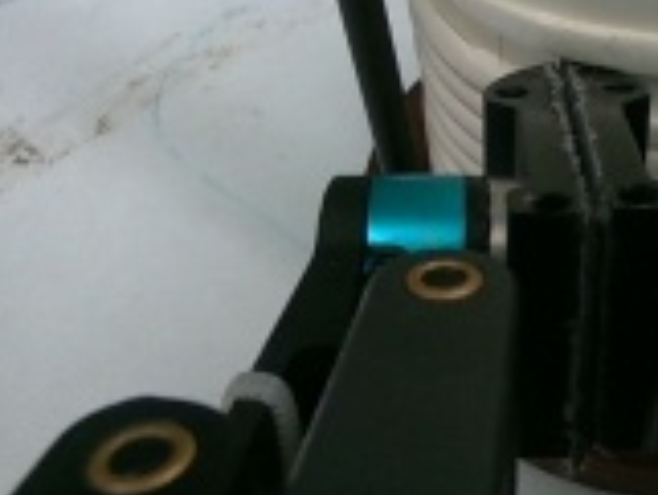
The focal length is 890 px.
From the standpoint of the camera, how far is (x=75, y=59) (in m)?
0.213

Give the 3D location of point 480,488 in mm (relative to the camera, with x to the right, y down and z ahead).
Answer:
(8, 12, 45)

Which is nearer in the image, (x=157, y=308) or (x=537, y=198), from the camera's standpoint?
(x=537, y=198)

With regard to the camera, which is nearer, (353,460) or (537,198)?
(353,460)

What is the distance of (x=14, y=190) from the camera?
18.9 centimetres

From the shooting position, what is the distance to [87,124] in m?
0.198

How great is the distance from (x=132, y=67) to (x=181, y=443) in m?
0.167

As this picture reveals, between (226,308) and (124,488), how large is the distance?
4.31 inches

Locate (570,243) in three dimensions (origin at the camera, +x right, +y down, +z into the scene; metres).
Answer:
(0.019, 0.000, 0.068)

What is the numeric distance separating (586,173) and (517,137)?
0.036 feet

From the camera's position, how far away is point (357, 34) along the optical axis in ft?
0.382

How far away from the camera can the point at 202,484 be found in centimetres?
5.0

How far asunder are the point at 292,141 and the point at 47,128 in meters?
0.054

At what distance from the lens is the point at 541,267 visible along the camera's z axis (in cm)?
7.0

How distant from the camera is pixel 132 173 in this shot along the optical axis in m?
0.186

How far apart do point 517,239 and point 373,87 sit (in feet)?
0.194

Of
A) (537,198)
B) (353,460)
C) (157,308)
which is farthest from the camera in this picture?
(157,308)

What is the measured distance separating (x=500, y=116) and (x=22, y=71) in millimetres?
157

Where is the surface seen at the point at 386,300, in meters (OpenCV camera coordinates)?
(0.004, 0.004, 0.061)

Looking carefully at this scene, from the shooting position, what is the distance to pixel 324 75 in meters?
0.195

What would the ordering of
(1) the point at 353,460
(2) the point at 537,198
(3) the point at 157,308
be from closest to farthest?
1. (1) the point at 353,460
2. (2) the point at 537,198
3. (3) the point at 157,308

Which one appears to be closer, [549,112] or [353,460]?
[353,460]

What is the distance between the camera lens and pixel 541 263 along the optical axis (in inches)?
2.75
